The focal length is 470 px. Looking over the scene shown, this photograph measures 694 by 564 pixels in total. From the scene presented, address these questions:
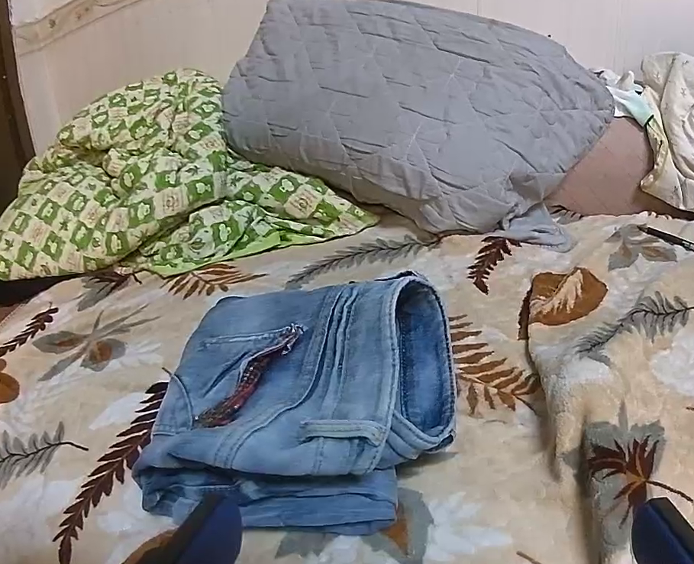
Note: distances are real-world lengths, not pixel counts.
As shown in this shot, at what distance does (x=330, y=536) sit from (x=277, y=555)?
0.04m

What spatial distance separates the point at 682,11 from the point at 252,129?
0.93 meters

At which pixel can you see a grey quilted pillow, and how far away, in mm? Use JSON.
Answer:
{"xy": [410, 102], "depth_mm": 631}

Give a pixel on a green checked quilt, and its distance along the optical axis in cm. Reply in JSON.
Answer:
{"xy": [143, 178], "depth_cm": 66.2}

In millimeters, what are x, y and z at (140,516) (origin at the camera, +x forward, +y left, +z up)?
(311, 172, -173)

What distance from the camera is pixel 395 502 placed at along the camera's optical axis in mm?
277

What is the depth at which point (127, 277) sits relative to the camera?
0.65 meters

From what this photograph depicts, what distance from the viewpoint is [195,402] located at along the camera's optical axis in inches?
13.37

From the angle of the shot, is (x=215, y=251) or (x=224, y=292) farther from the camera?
(x=215, y=251)

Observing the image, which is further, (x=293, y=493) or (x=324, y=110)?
(x=324, y=110)

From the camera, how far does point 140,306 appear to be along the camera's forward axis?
57.8cm

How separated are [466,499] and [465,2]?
0.94 metres

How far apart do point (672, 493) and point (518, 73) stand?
0.58m

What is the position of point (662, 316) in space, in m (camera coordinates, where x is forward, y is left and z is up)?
(0.438, -0.350, -0.029)

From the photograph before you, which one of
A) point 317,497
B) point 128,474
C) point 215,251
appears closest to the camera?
point 317,497

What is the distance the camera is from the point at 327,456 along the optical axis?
25.8 centimetres

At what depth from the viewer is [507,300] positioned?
19.87 inches

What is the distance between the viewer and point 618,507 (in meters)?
0.23

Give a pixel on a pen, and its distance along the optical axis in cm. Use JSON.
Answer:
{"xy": [685, 244], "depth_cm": 56.7}

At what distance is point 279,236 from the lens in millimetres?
684
